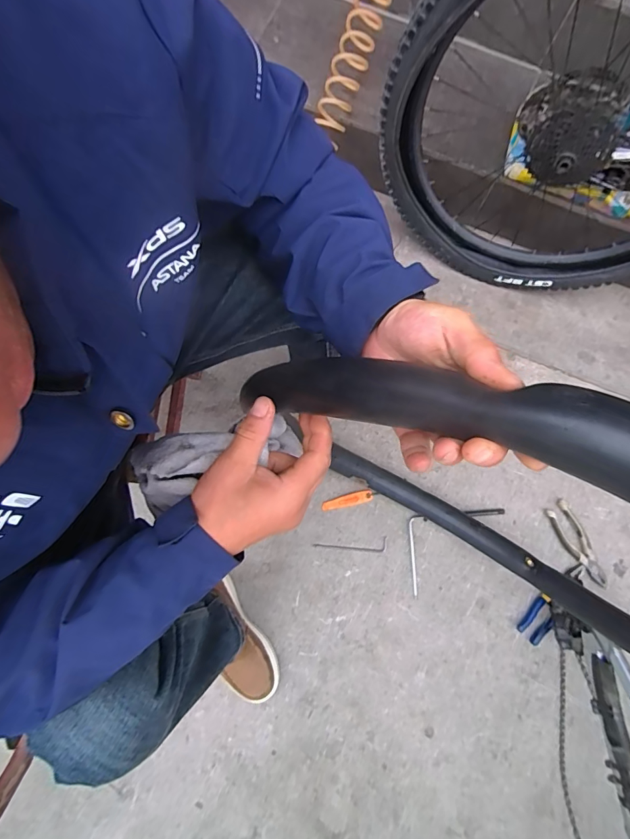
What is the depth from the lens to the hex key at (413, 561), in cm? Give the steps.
Edge pixels: (420, 515), (413, 597)
Actual size parallel to the image plane ≈ 17.8 cm
Size in pixels = √((420 - 413)² + (597 - 515)²) = 82 px
Focal length ≈ 420 px
Depth = focal length × actual size / size in pixels = 420 × 17.8 / 82 = 91.2 cm
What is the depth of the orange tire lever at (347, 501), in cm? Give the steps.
Edge pixels: (321, 507), (374, 494)
Actual size parallel to the image plane ≈ 11.9 cm
Size in pixels = √((374 - 321)² + (507 - 494)²) = 55 px
Depth = focal length × actual size / size in pixels = 420 × 11.9 / 55 = 90.9 cm
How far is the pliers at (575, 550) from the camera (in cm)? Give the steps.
Edge pixels: (550, 508), (604, 589)
Actual size parallel to the image plane ≈ 21.1 cm
Size in pixels = √((604 - 550)² + (589 - 508)²) = 97 px
Depth = focal length × actual size / size in pixels = 420 × 21.1 / 97 = 91.4 cm
